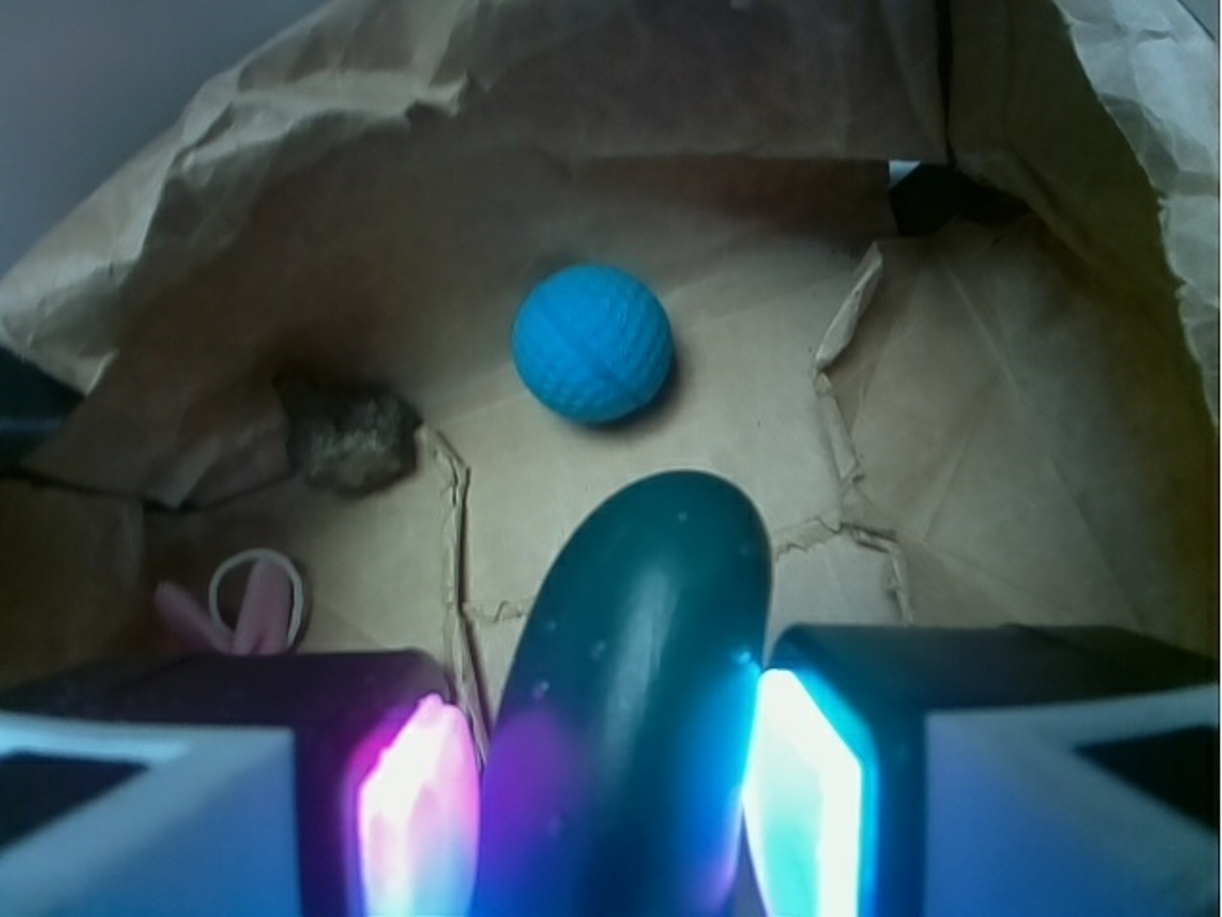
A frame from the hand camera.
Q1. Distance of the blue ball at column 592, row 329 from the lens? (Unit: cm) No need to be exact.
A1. 15 centimetres.

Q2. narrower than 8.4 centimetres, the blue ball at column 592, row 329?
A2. Yes.

